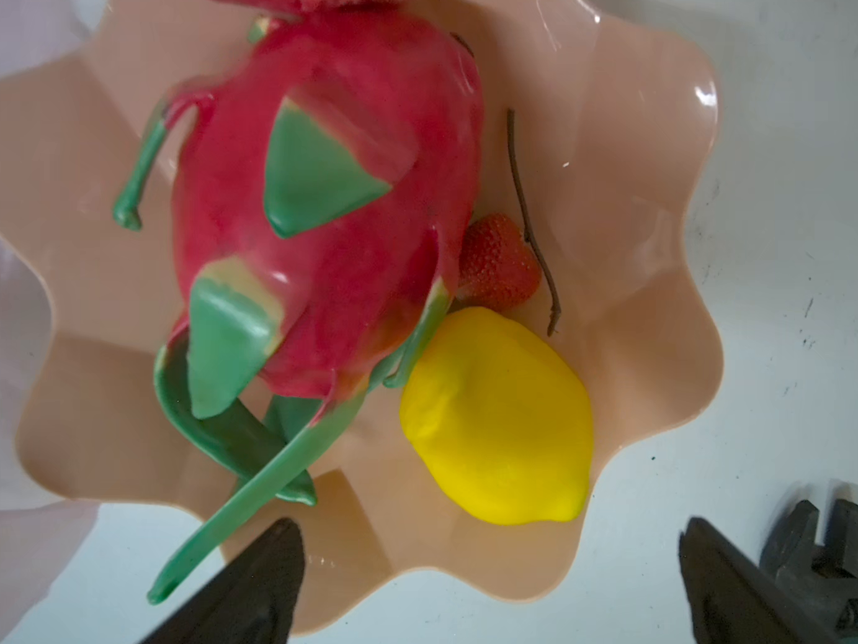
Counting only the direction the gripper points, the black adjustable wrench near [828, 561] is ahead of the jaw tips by 93 mm.
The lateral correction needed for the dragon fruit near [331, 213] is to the left.
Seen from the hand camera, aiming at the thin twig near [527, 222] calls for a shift up.
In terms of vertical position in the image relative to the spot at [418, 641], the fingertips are further up.
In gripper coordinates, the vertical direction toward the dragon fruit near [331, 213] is up.
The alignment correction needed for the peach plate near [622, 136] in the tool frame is 52 mm right and 71 mm up.
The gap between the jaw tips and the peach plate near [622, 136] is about 142 mm.
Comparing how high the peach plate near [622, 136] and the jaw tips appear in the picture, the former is higher.
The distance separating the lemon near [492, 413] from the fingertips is 62 mm.
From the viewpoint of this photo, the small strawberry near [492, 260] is 168 mm away.
